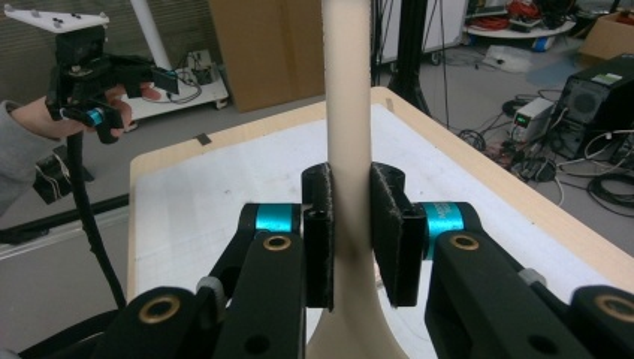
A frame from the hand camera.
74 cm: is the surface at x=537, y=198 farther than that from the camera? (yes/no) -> No.
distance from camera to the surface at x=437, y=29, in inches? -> 89.0
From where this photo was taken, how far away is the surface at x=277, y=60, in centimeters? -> 192.6
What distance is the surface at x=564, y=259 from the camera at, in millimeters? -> 386
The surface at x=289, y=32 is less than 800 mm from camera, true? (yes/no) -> No.
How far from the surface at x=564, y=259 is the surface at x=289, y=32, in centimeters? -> 179.3
